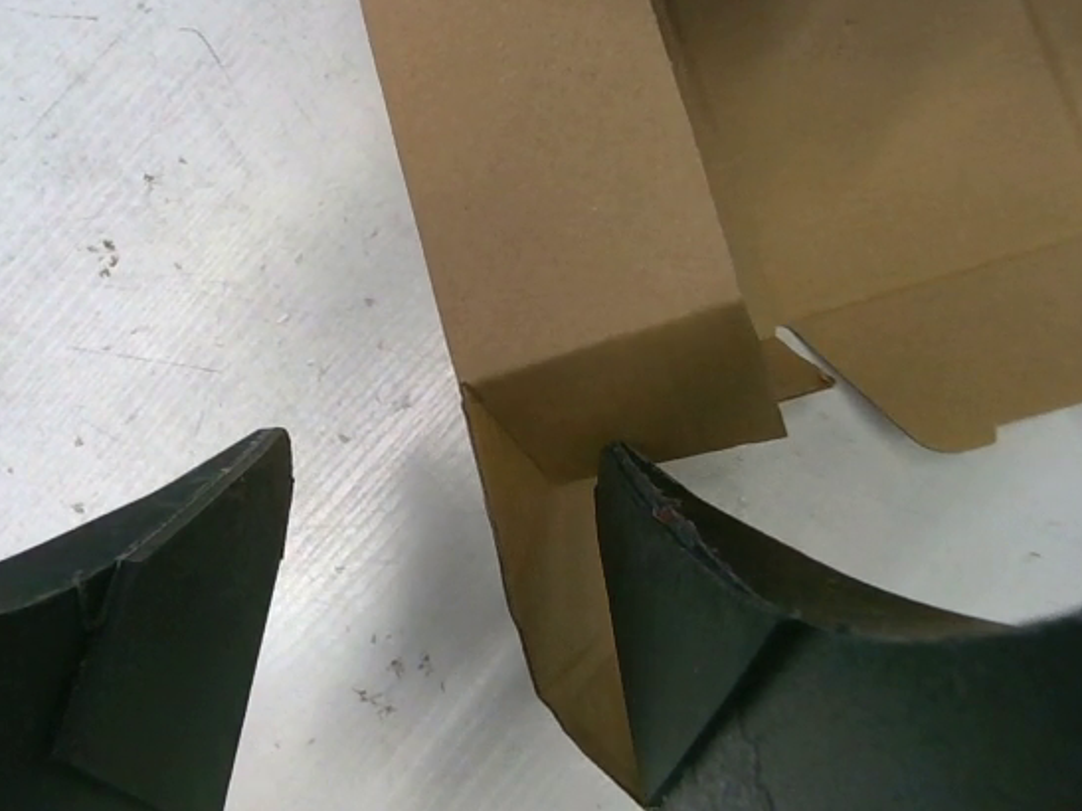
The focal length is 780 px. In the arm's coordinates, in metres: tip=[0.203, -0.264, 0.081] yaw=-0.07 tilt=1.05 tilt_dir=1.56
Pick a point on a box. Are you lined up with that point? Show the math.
Box: at (869, 177)
Where the gripper would land if it went straight down: (474, 466)
Gap right in the image ≈ 0.109 m
Gap up in the image ≈ 0.080 m
Image right, in the arm's axes = (cos(yaw), sin(yaw)) = (cos(-0.07), sin(-0.07)) = (0.998, -0.070)
Image up, in the arm's axes = (-sin(yaw), cos(yaw)) = (0.070, 0.998)
Move = gap right * image right + gap up * image up = 0.109 * (0.998, -0.070) + 0.080 * (0.070, 0.998) = (0.114, 0.072) m
Goal = tip + move = (0.203, -0.264) + (0.114, 0.072) = (0.317, -0.192) m
Length of the move = sqrt(0.114^2 + 0.072^2) = 0.135 m
Lined up (within 0.02 m)? 0.135 >= 0.02, so no
